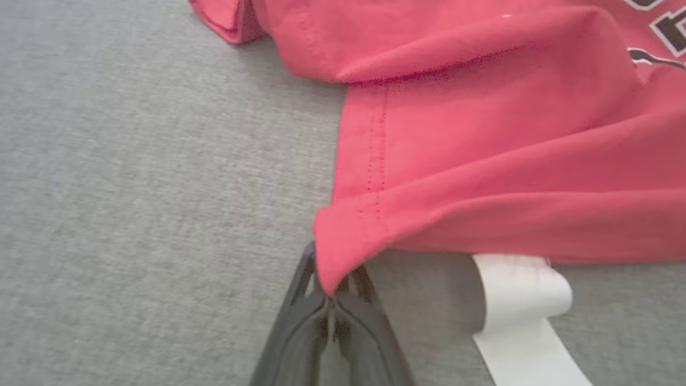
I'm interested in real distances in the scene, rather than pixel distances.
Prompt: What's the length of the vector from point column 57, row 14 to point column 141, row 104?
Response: ~8.8 centimetres.

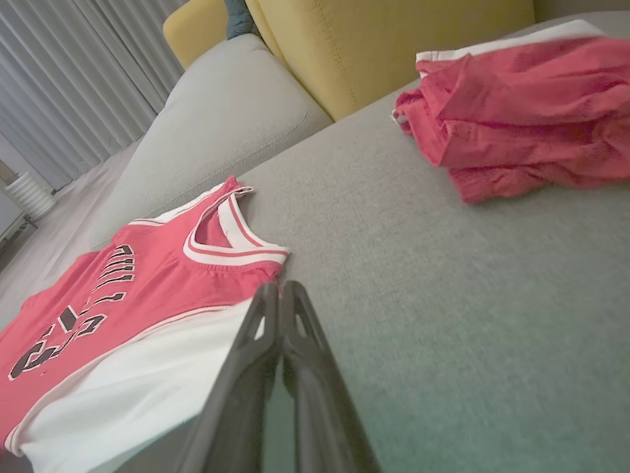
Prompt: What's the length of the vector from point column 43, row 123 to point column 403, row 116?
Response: ~419.8 centimetres.

